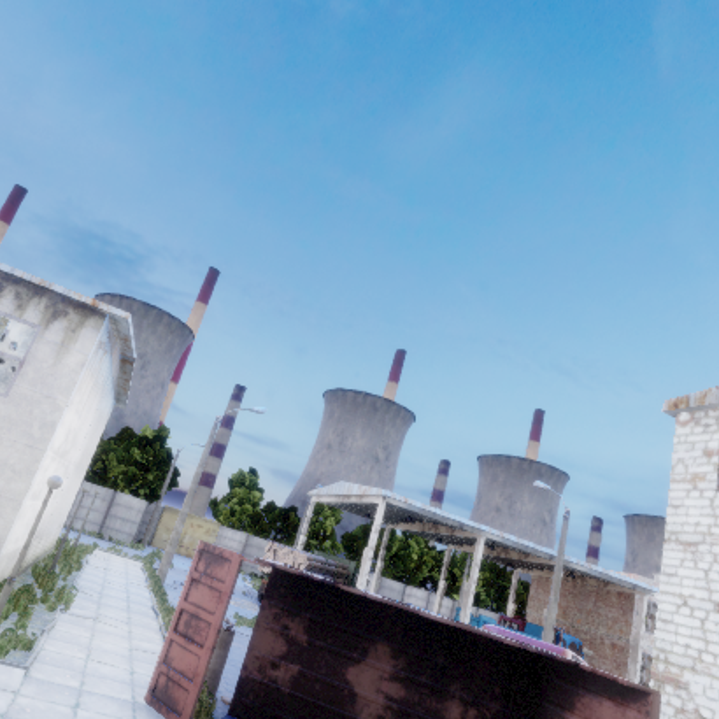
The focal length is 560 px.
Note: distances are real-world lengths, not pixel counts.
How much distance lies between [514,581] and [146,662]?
43.8 m

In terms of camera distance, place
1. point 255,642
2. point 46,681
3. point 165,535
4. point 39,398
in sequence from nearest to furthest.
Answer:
point 46,681, point 255,642, point 39,398, point 165,535

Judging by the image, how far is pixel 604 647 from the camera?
4123 centimetres

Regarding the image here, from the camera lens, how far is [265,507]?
60597 millimetres

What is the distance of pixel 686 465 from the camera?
17.9 metres

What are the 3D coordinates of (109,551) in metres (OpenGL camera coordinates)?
(-15.93, -12.20, -33.80)

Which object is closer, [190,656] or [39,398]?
[190,656]

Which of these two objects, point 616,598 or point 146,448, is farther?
point 146,448

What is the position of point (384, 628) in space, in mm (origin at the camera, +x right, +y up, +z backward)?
(437, -5391, -11177)

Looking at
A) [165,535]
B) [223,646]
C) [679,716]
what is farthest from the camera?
[165,535]

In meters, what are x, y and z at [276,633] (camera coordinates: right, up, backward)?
(-1.77, -5.67, -11.30)

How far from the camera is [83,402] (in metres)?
17.1

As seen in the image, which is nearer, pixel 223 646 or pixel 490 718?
pixel 490 718

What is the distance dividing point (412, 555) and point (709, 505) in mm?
50288

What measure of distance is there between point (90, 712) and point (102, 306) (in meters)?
9.73

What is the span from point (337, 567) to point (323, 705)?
24.6 meters

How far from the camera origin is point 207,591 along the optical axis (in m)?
10.4

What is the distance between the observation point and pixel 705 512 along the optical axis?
16.8 meters

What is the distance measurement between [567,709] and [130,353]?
18.0 m

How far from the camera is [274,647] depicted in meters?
11.2

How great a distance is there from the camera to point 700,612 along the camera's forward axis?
51.8 feet

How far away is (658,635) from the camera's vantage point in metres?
16.6

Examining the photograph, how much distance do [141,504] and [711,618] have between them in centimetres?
3966
